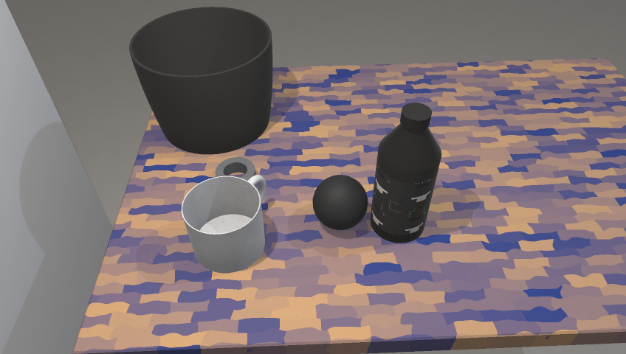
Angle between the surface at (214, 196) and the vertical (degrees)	0 degrees
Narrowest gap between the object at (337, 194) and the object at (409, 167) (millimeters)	5 mm
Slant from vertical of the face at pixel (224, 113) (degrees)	5 degrees
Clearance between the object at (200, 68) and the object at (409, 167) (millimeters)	203 mm
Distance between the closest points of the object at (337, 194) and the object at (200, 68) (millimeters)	155 mm
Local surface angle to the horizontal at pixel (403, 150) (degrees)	59 degrees
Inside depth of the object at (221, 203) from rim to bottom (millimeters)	66 mm
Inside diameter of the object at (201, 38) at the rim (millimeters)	184 mm
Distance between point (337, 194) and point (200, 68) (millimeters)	369 mm
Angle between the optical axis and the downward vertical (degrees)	45 degrees
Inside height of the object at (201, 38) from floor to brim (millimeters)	133 mm
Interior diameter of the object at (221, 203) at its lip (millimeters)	84 mm
